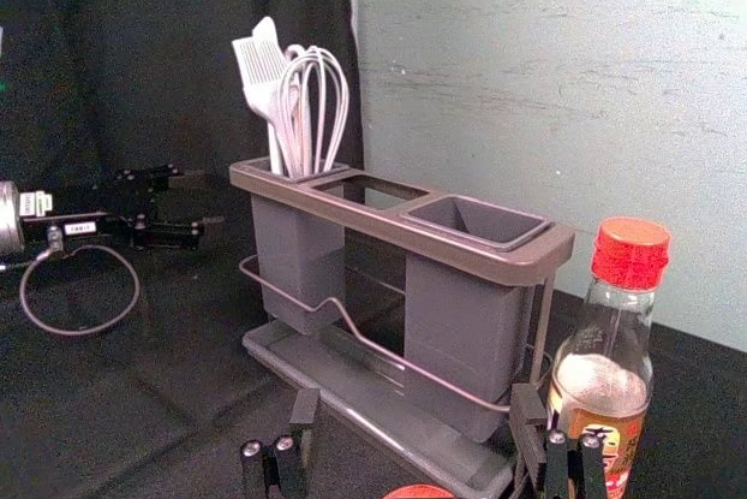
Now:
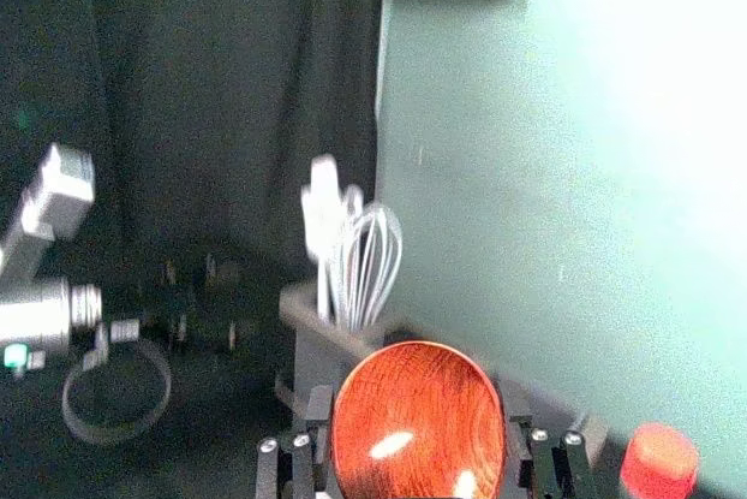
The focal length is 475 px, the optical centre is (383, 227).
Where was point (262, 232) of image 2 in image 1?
hidden
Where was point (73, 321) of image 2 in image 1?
[21, 215]
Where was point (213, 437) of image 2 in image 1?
[189, 331]
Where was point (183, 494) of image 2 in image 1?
[156, 380]
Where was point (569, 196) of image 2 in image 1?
[559, 86]
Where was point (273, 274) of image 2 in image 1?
hidden
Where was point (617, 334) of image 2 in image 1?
hidden
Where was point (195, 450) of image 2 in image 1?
[170, 343]
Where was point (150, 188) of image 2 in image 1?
[126, 124]
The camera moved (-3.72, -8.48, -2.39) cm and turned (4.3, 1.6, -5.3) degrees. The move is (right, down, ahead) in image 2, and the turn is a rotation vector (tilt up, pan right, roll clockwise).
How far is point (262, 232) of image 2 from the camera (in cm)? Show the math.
Same point in image 1: hidden, so can't triangulate
Estimated depth: about 96.3 cm
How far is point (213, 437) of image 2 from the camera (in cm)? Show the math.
Same point in image 1: (189, 331)
Lens distortion: small
Corrected for the turn = (189, 331) rotated by (-4.3, -1.6, 5.3) degrees = (159, 351)
Shift in y = 351 - 437 = -86 px
Pixels from centre = 351 - 227 = 124 px
Depth = (focal length * move down - pixels from centre * move ahead) / shift = (475 * (-8.48) - 124 * (-2.39)) / (-86) = (-4028 - (-296.36)) / (-86) = -3731.64 / (-86) = 43.4 cm
